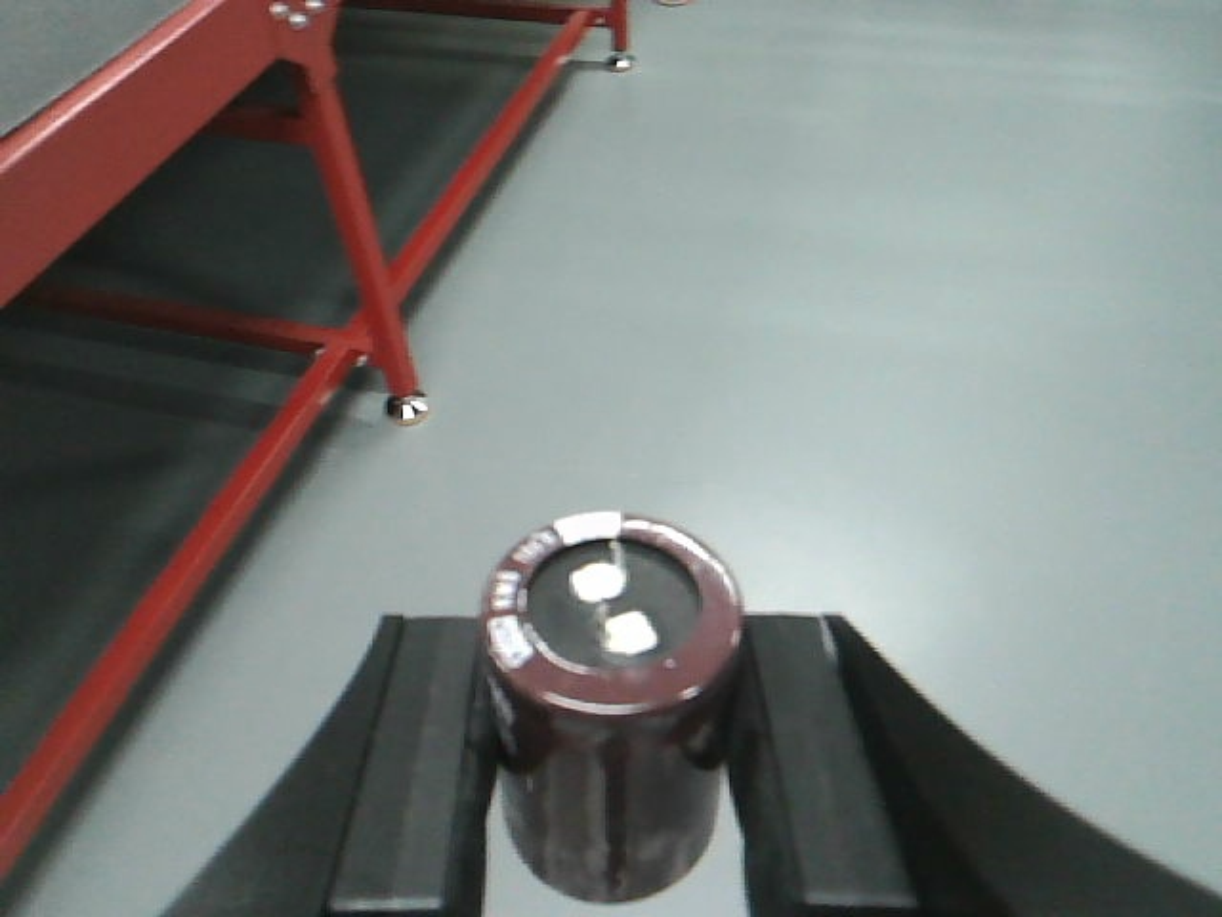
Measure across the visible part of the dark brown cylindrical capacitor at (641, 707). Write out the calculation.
Physical size ≈ 2.9 cm
Opposite edges: (489, 707), (728, 707)
Size in the image = 728 − 489 = 239 px
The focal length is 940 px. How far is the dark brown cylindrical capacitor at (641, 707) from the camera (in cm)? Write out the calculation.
Depth = focal length × physical size ÷ size in the image = 940 × 2.9 ÷ 239 = 11.4 cm
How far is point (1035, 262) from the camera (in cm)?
178.2
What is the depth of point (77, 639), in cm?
134.6
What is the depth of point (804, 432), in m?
1.537
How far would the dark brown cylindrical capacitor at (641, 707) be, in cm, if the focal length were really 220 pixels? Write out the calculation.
Depth = focal length × physical size ÷ size in the image = 220 × 2.9 ÷ 239 = 2.7 cm
